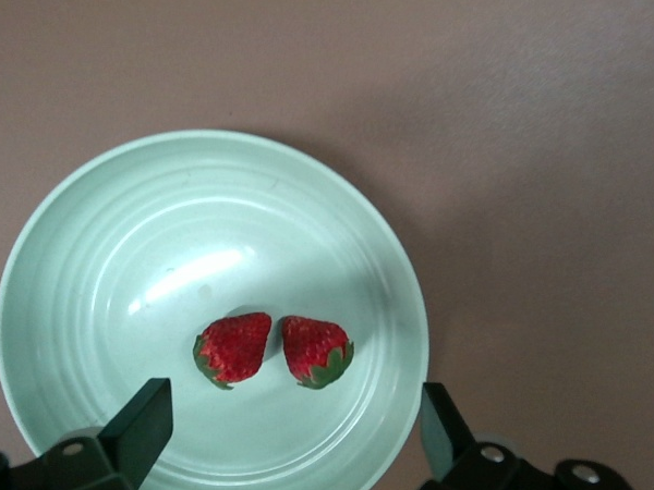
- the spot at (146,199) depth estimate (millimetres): 201
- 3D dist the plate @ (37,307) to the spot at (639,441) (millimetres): 315
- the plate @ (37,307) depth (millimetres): 200
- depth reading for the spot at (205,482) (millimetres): 217
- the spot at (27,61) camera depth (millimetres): 202
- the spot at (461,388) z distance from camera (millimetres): 220
